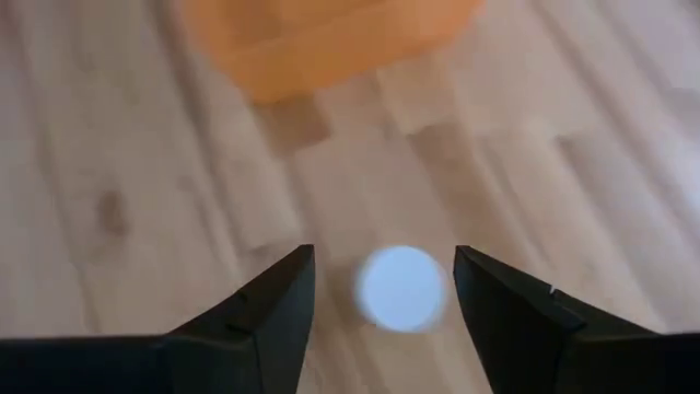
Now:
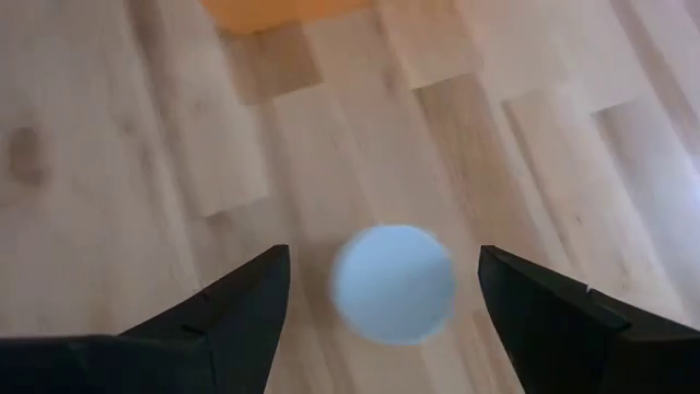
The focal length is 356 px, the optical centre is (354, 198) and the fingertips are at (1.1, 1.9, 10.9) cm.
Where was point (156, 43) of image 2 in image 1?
[203, 117]
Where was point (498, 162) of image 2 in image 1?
[479, 188]
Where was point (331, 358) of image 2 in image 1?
[358, 354]
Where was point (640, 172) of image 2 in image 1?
[599, 189]
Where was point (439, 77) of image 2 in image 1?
[426, 123]
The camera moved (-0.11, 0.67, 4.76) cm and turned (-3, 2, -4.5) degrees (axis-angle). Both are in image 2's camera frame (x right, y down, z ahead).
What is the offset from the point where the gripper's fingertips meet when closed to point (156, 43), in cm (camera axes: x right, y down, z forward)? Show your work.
In image 1: (203, 117)
Lens distortion: small
Corrected for the turn = (203, 117) rotated by (3, -2, 4.5) degrees = (194, 83)
Shift in y = 83 - 43 = 40 px
Pixels from centre = 83 - 198 = -115 px
Depth = (focal length × move down - pixels from centre × move ahead) / shift = (356 × 0.67 - (-115) × 4.76) / 40 = (238.52 - (-547.4)) / 40 = 785.92 / 40 = 19.6 cm
Right of the camera ≈ -11.0 cm
Down from the camera ≈ -8.7 cm
From the fingertips = (right, down, depth) - fingertips = (-11.0, -8.7, 19.6) - (1.1, 1.9, 10.9) = (-12.1, -10.6, 8.7) cm
Between the fingers? no
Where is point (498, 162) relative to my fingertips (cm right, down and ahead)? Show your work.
In image 1: (479, 188)
Lens distortion: small
Corrected for the turn = (479, 188) rotated by (3, -2, 4.5) degrees = (467, 179)
Shift in x = 467 - 498 = -31 px
Pixels from centre = 467 - 354 = 113 px
Depth = (focal length × move right - pixels from centre × move ahead) / shift = (356 × (-0.11) - 113 × 4.76) / (-31) = (-39.16 - 537.88) / (-31) = -577.04 / (-31) = 18.6 cm
Right of the camera = (x - centre x) × depth / focal length = (498 - 354) × 18.6 / 356 = 7.5 cm
Down from the camera = (y - centre y) × depth / focal length = (162 - 198) × 18.6 / 356 = -1.9 cm
From the fingertips = (right, down, depth) - fingertips = (7.5, -1.9, 18.6) - (1.1, 1.9, 10.9) = (6.4, -3.8, 7.7) cm
Between the fingers? no
